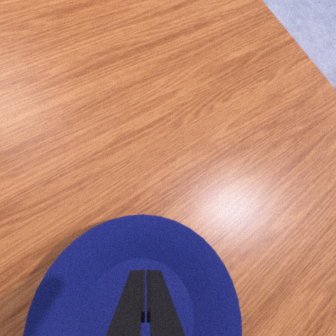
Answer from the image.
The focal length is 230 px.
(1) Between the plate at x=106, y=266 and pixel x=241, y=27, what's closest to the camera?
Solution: The plate at x=106, y=266 is nearer the lens.
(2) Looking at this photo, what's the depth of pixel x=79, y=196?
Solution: It's 20.7 cm away.
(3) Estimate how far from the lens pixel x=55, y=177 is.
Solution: Estimated at 20.5 cm.
